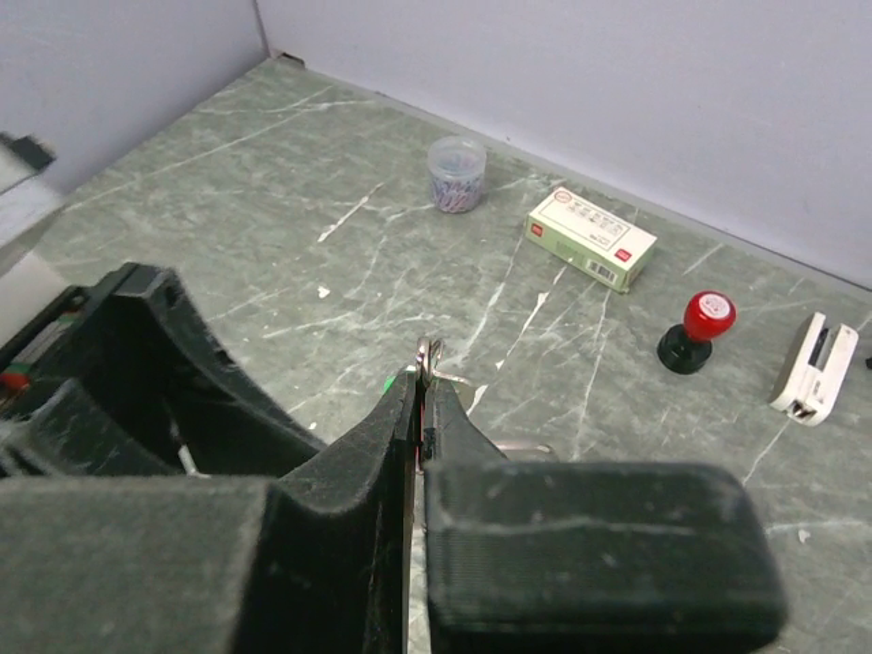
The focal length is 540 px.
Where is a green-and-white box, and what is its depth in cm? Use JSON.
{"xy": [589, 237], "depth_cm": 50.0}
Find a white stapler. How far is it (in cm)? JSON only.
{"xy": [810, 380], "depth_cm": 43.0}
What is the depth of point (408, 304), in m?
0.50
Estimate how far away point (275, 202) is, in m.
0.58
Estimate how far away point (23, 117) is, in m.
0.54
